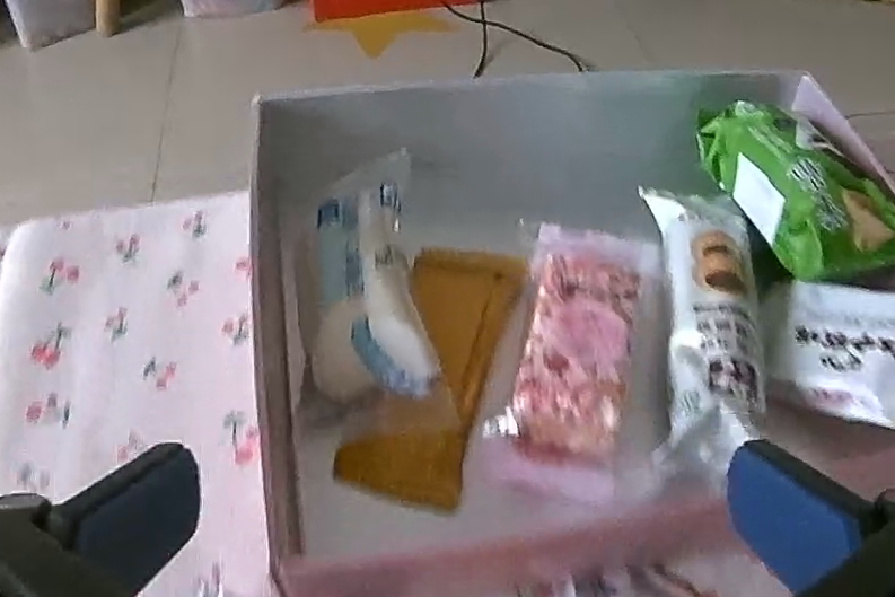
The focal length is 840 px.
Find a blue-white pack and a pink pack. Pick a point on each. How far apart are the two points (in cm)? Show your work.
Blue-white pack: at (365, 296), depth ≈ 24.3 cm
Pink pack: at (579, 352), depth ≈ 23.1 cm
Offset across the image ≈ 6.3 cm
Depth offset = 24.3 - 23.1 = 1.2 cm
Total distance = sqrt(offset across the image^2 + depth offset^2) = sqrt(6.3^2 + 1.2^2) = 6.4 cm
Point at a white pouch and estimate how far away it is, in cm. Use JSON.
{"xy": [872, 352], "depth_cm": 23.2}
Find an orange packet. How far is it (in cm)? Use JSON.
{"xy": [449, 380], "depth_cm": 23.8}
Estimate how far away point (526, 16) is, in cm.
94.6
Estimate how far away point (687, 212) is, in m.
0.274
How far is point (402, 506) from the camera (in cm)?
21.6
